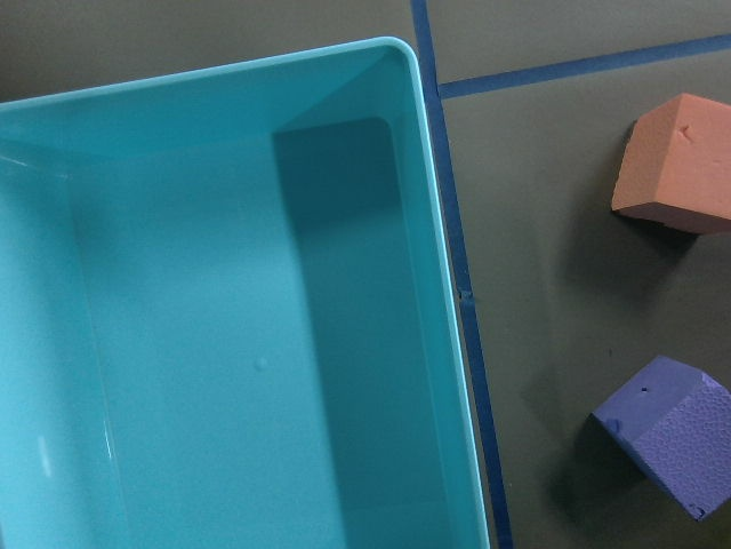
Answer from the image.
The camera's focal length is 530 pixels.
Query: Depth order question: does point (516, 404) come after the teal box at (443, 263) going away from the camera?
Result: Yep
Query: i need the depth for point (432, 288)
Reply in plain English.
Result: Point (432, 288) sits about 11.6 in away.
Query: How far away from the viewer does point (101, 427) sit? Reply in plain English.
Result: The camera is 14.1 in from point (101, 427).
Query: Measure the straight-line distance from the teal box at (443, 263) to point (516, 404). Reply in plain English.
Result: About 6.0 in, straight-line.
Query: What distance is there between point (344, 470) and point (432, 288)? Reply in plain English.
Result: Close to 6.0 in.
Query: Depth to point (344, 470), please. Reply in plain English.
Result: 14.2 in from the camera.
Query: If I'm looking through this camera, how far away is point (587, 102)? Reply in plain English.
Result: Around 13.7 in.
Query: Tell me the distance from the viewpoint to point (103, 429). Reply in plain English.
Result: It's roughly 14.2 in from the lens.
